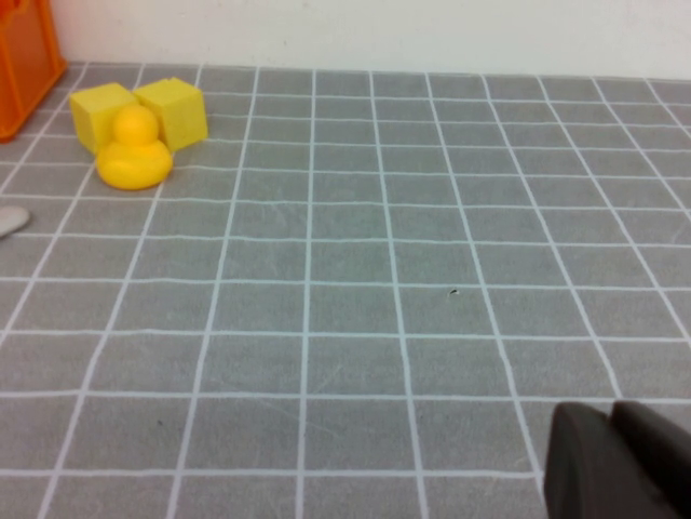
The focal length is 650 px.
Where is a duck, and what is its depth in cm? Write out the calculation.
Pixel: (135, 162)
Edge pixels: (115, 117), (145, 189)
Size in pixels = √((145 − 115)² + (189 − 117)²) = 78 px
Real size ≈ 4.8 cm
Distance = focal length × real size ÷ size in pixels = 650 × 4.8 ÷ 78 = 40.0 cm
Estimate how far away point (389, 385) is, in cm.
31.2
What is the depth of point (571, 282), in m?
0.38
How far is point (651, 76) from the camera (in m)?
0.60
